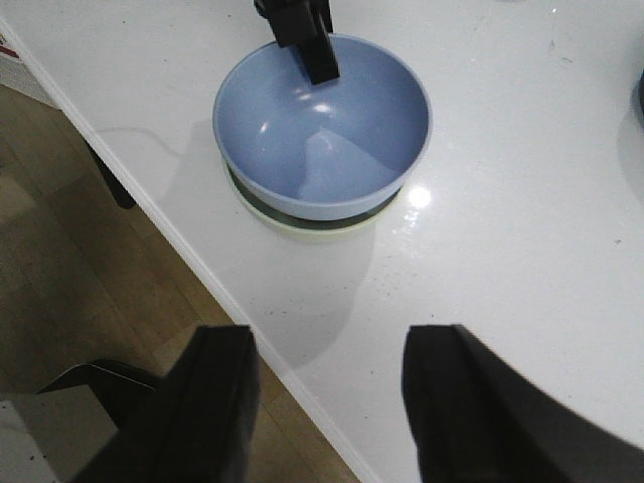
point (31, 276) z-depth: 1163 mm
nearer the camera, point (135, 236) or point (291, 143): point (291, 143)
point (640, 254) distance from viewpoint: 395 mm
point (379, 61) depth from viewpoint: 338 mm
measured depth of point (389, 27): 488 mm
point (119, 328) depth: 1123 mm
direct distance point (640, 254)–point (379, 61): 257 mm
